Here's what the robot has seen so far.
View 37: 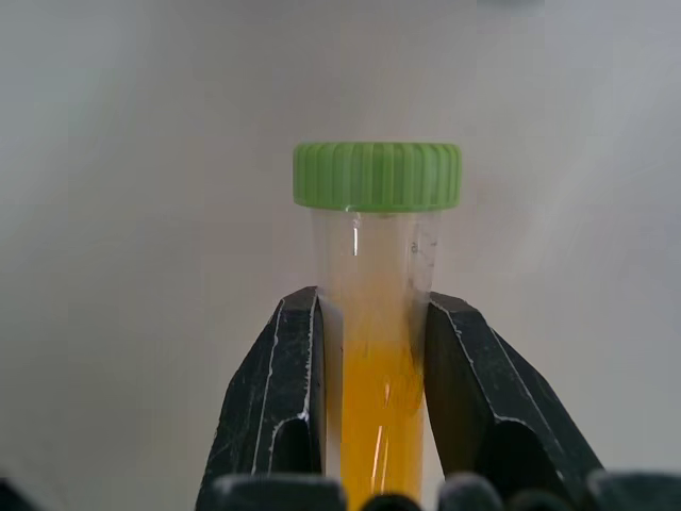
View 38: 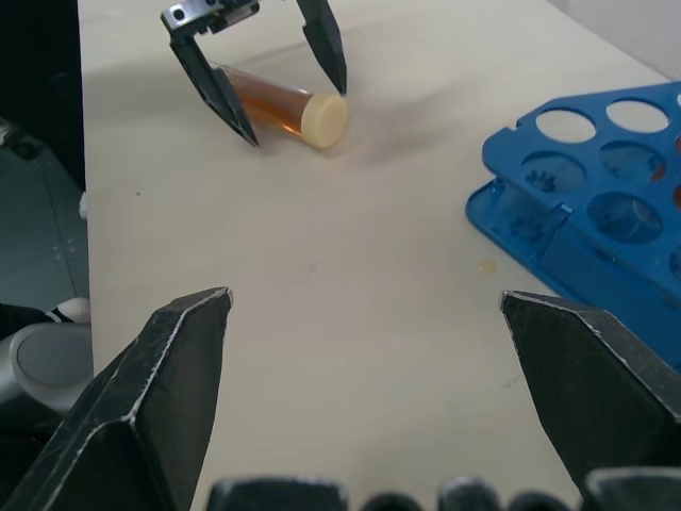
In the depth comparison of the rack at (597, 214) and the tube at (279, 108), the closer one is the rack.
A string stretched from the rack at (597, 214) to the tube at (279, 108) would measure 0.189 metres.
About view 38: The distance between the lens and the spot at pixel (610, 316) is 0.073 metres.
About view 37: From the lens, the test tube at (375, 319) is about 0.085 metres away.
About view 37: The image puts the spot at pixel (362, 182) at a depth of 0.077 metres.
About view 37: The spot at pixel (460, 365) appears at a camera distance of 0.070 metres.
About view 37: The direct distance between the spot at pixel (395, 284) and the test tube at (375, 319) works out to 0.008 metres.
